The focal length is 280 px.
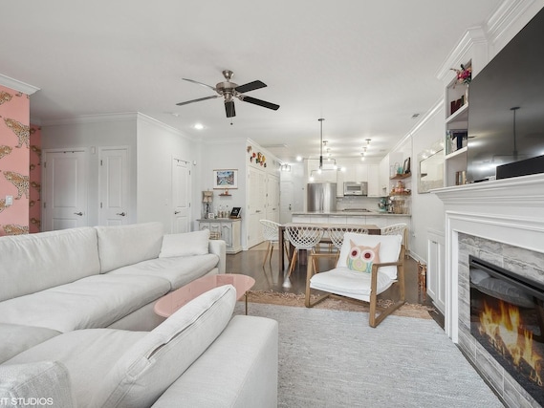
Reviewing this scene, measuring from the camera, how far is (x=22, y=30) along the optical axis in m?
2.47

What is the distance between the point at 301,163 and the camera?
975 cm

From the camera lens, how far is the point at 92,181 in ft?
16.3

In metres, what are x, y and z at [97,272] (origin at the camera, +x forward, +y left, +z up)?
(2.64, 1.61, -0.63)

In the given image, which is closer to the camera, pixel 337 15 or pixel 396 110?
pixel 337 15

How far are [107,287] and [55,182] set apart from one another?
13.4ft

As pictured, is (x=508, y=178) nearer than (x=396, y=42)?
Yes

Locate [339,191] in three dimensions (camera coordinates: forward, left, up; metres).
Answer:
(8.29, -2.04, 0.37)

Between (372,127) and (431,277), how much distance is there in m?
3.24

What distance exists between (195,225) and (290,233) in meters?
2.77

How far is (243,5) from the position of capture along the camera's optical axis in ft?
6.89

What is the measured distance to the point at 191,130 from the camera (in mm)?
5752

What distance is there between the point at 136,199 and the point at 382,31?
165 inches

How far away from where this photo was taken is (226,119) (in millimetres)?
4955

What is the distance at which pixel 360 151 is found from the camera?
298 inches

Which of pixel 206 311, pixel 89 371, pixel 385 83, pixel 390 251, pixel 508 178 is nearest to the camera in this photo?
pixel 206 311

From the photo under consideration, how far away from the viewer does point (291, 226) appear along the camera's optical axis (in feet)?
14.4

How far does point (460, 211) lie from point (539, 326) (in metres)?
0.97

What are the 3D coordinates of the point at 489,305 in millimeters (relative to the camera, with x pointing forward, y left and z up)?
(1723, -1381, -641)

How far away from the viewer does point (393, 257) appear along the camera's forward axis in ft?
9.23

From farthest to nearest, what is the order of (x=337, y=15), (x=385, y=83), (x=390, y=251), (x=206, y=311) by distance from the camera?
(x=385, y=83), (x=390, y=251), (x=337, y=15), (x=206, y=311)

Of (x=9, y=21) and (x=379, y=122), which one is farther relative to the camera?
(x=379, y=122)

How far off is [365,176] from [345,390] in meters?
7.22
